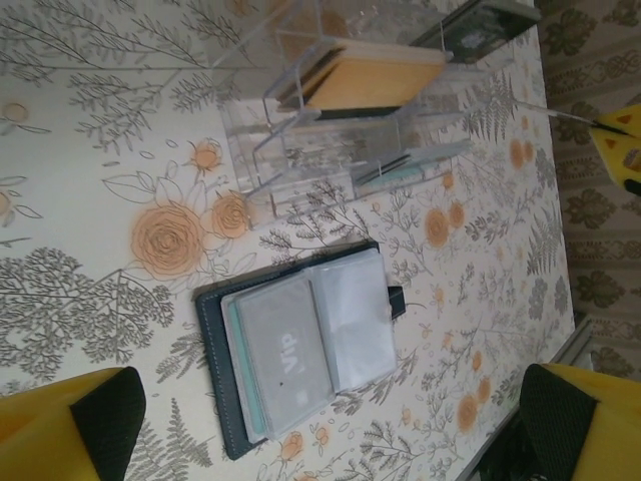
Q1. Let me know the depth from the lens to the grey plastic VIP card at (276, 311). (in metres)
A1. ~0.247 metres

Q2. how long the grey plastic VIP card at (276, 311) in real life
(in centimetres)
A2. ~9.4 centimetres

